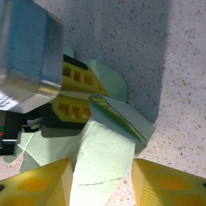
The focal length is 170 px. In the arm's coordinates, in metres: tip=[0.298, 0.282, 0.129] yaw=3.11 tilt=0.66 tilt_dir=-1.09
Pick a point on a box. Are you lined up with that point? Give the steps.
Box: at (103, 150)
Going straight down, the gripper lands at: (107, 163)
Offset right in the image ~ -0.001 m
Offset up in the image ~ 0.008 m
Image right, in the arm's axes = (cos(yaw), sin(yaw)) = (cos(3.11), sin(3.11)) = (-1.000, 0.032)
Image up, in the arm's axes = (-sin(yaw), cos(yaw)) = (-0.032, -1.000)
Move = offset right * image right + offset up * image up = -0.001 * (-1.000, 0.032) + 0.008 * (-0.032, -1.000) = (0.001, -0.008) m
New position = tip + move = (0.298, 0.282) + (0.001, -0.008) = (0.299, 0.274) m
Distance to move = sqrt(0.001**2 + (-0.008)**2) = 0.008 m
Lined up (within 0.02 m)? 0.008 < 0.02, so yes
